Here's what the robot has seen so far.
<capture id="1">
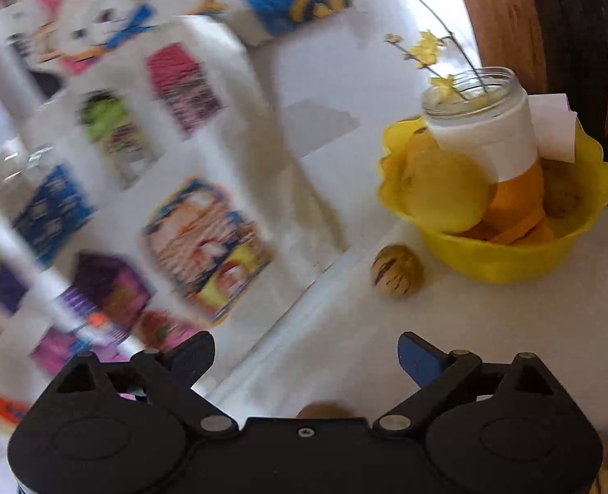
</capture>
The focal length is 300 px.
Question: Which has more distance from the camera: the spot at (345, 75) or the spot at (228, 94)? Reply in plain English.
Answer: The spot at (345, 75) is further away.

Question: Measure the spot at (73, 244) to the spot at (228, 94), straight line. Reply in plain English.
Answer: I get 0.143 m.

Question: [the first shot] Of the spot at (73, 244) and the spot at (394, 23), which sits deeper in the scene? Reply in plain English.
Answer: The spot at (394, 23), I'd say.

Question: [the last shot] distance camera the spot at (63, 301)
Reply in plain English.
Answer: The camera is 0.158 m from the spot at (63, 301).

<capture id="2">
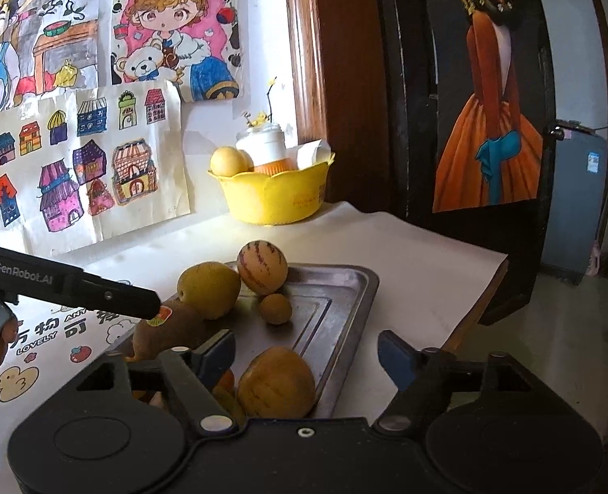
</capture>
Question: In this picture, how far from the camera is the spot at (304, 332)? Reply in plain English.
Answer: 0.250 m or so.

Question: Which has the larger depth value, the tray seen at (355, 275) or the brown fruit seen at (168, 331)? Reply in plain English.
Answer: The more distant is the tray.

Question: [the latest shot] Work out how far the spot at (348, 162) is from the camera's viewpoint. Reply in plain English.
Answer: It's about 0.615 m away.

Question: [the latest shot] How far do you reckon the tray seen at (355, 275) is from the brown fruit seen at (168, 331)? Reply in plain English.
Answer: Roughly 0.185 m in a straight line.

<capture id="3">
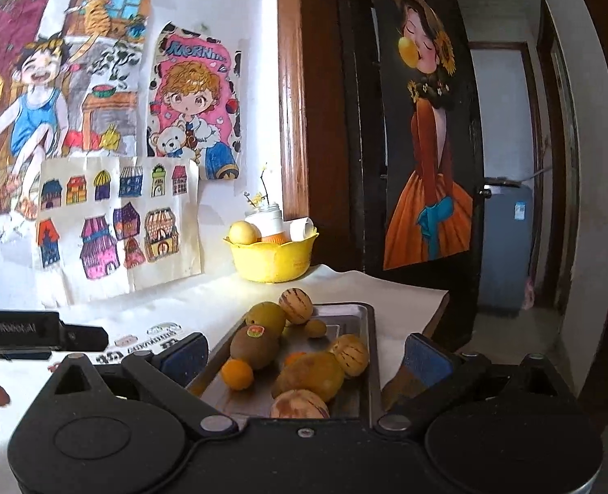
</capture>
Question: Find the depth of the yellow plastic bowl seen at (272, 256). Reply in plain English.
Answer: 0.615 m from the camera.

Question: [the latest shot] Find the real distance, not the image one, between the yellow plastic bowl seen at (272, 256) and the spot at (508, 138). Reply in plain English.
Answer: Close to 2.214 m.

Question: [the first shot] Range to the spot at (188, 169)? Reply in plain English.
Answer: The spot at (188, 169) sits about 0.191 m away.

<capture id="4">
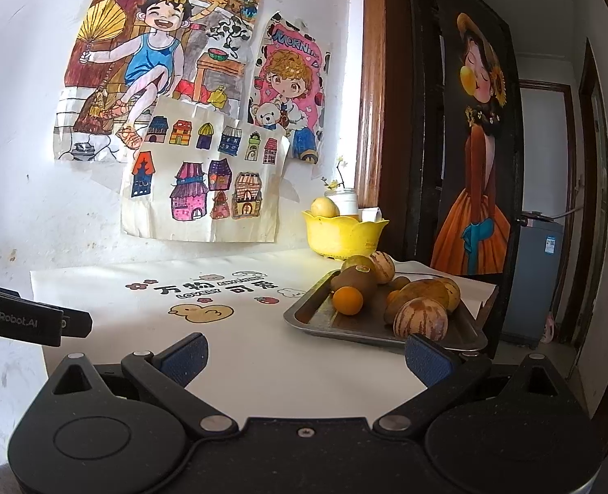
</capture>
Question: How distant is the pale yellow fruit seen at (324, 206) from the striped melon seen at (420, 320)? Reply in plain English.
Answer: About 0.445 m.

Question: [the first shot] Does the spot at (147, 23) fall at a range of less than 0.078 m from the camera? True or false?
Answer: False.

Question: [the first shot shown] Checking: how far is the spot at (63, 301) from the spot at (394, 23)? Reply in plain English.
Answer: 0.356 m

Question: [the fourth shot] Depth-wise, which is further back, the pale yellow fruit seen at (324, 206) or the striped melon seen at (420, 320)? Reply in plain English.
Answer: The pale yellow fruit, it's more distant.

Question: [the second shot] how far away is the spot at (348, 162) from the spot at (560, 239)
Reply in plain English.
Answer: Somewhere around 1.434 m.

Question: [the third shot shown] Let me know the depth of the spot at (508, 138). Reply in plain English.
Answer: About 1.842 m.

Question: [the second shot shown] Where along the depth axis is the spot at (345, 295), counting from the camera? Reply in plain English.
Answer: 0.293 m, roughly.

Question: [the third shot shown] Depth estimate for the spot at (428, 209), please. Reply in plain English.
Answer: The depth is 1.102 m.

